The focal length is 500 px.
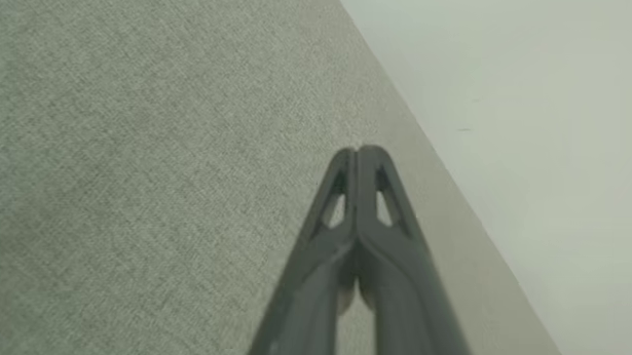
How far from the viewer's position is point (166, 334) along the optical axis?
0.178 meters

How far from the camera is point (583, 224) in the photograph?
2.392 ft

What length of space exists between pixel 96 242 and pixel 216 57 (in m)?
0.114

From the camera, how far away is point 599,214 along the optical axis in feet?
2.342

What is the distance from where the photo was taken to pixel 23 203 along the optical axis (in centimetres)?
15.5

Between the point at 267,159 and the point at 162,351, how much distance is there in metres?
0.104

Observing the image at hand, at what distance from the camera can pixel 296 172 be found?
0.866ft

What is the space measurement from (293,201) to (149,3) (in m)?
0.115

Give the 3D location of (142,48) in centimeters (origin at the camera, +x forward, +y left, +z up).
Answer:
(21.1, 7.3, 5.5)

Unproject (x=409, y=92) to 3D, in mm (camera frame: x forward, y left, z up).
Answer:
(662, -127, 116)

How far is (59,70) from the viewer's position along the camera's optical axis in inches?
6.97

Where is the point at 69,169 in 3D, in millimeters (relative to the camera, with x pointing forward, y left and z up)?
(169, 81, 3)

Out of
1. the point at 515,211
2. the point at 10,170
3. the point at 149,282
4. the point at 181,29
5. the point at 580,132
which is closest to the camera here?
the point at 10,170

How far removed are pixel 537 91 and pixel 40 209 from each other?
0.615 metres

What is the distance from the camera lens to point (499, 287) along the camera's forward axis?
0.503m

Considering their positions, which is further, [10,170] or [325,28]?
[325,28]

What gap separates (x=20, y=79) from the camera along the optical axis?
0.166 m

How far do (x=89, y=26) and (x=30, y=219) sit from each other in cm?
8.1

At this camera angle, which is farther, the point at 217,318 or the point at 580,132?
the point at 580,132

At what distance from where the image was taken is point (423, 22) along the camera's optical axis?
0.605 meters

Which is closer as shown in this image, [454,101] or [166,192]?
[166,192]

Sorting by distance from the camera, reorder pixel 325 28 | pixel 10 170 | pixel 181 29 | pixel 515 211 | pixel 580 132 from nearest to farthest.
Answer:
1. pixel 10 170
2. pixel 181 29
3. pixel 325 28
4. pixel 580 132
5. pixel 515 211

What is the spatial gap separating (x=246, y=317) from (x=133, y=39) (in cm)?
12.4
